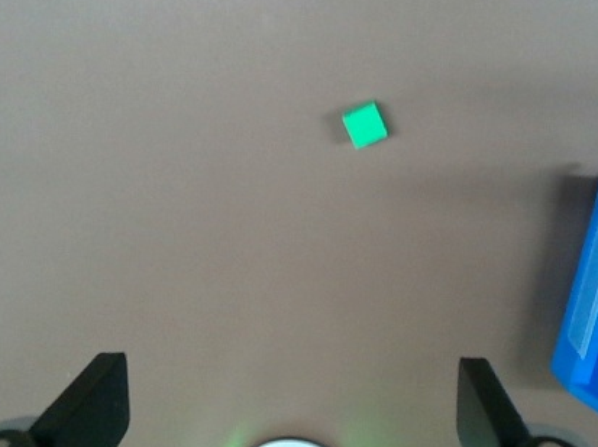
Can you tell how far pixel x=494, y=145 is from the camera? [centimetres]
About 56.9 cm.

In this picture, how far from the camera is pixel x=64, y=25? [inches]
22.5 in.

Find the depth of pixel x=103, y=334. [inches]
Pixel x=103, y=334 sits about 27.6 in away.

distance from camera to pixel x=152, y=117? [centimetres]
Its depth is about 59.7 cm.

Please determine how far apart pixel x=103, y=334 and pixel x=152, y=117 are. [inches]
approx 11.0 in

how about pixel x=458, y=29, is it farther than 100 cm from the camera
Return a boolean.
false

